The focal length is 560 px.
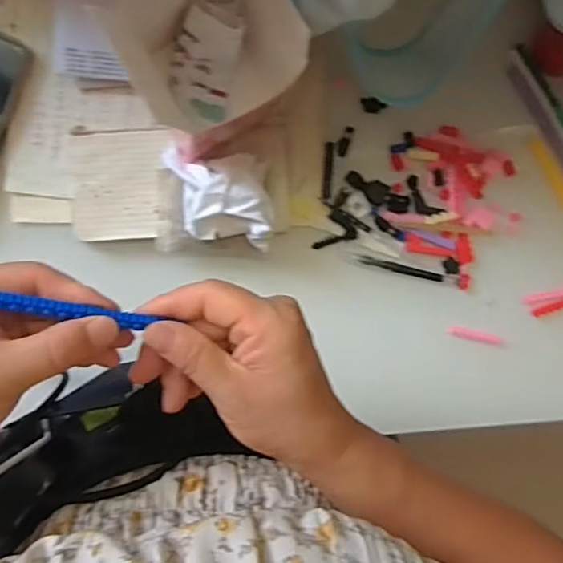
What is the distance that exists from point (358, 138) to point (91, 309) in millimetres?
300

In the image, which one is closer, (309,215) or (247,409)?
(247,409)

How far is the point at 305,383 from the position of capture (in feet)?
0.89

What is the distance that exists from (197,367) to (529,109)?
393mm

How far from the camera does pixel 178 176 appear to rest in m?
0.44

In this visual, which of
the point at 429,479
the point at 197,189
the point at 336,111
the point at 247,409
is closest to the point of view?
the point at 247,409

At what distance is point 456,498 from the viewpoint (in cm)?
30.5

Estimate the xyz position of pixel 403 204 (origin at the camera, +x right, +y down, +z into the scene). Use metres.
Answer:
(0.106, -0.068, 0.487)

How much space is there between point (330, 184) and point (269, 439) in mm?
267

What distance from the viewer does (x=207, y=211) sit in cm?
42.4

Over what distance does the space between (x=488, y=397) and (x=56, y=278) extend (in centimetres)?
42.5

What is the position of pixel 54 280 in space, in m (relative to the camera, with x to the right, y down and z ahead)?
(-0.108, -0.001, 0.265)

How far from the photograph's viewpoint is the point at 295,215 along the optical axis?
1.558 feet

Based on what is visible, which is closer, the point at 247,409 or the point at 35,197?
the point at 247,409

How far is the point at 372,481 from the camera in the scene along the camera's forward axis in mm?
285

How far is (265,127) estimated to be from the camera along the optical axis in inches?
18.11

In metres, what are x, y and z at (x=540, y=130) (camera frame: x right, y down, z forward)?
(0.230, -0.135, 0.495)

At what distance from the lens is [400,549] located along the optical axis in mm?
226

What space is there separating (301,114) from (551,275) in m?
0.27

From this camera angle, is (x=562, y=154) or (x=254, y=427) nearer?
(x=254, y=427)

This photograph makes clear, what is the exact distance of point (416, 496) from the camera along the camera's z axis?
29.5 cm

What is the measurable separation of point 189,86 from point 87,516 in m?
0.32

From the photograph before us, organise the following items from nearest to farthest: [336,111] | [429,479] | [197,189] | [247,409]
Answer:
1. [247,409]
2. [429,479]
3. [197,189]
4. [336,111]
